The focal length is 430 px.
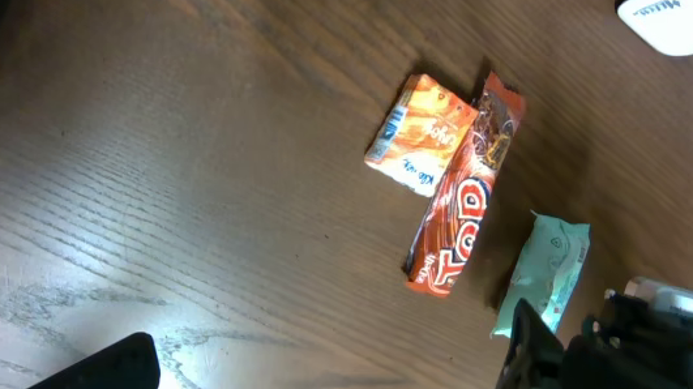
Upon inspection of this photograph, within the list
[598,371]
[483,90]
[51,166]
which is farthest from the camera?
[483,90]

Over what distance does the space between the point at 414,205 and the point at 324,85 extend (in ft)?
0.38

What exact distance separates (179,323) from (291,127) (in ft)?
0.53

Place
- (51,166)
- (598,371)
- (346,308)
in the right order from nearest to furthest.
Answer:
1. (598,371)
2. (51,166)
3. (346,308)

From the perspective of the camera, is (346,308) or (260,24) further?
(346,308)

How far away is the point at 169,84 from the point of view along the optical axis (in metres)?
0.27

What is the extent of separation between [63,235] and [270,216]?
131 millimetres

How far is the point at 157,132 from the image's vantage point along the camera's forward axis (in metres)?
0.28

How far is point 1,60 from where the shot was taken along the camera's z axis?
24.4 centimetres

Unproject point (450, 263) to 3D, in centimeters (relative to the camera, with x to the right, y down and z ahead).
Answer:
(8.1, 5.3, 32.7)

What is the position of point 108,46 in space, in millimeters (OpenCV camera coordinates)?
(-142, -88, 258)

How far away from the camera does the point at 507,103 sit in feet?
1.05

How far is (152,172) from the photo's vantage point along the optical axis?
0.28 metres

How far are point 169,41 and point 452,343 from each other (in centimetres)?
32.8

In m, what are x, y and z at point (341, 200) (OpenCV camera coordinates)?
(-0.004, 0.005, 0.319)

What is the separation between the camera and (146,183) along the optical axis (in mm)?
279

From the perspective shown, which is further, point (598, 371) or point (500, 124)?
point (500, 124)

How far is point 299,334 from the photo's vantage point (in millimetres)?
332

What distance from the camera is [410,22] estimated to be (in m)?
0.31

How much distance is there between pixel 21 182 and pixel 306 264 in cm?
18.7

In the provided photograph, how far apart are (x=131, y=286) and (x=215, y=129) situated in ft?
0.40

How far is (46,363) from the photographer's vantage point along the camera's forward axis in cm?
28.2
